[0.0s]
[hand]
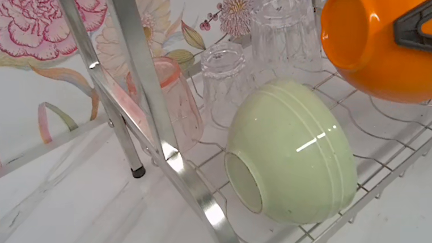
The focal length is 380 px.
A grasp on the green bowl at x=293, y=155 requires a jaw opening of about 9 cm.
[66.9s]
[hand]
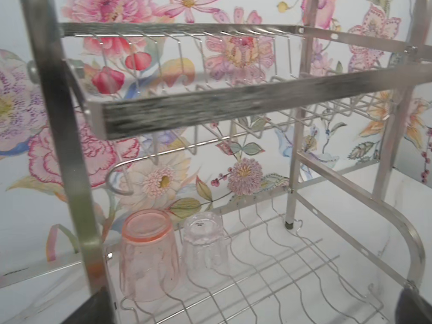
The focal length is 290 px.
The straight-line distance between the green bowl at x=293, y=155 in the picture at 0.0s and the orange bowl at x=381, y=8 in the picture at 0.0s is 11 cm.
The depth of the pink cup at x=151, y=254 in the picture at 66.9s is 33 cm.
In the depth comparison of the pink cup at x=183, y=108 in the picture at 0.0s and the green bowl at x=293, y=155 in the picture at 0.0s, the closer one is the green bowl.
